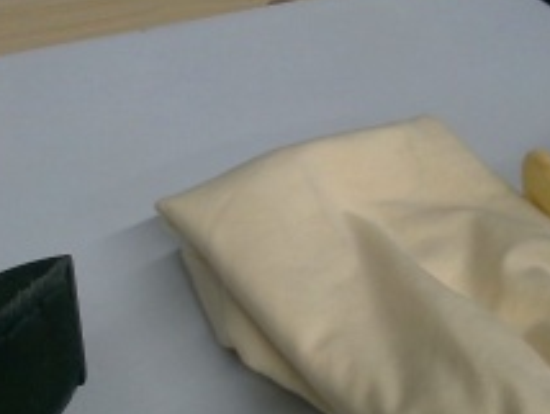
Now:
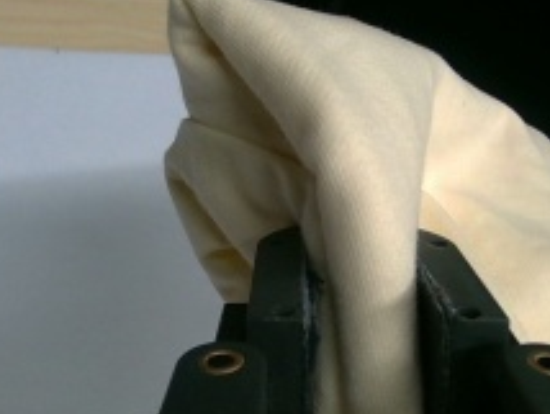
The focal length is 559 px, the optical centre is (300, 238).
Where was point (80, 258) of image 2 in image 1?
hidden
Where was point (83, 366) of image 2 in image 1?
hidden
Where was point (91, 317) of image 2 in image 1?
hidden
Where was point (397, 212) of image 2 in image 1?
moved
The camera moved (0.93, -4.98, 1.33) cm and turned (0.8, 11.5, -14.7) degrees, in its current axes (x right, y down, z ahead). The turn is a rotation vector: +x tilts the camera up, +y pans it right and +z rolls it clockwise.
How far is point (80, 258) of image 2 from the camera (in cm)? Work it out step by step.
In image 1: hidden, so can't triangulate
Depth ≈ 25.5 cm
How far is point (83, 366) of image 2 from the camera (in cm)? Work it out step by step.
In image 1: hidden, so can't triangulate
Depth ≈ 22.9 cm
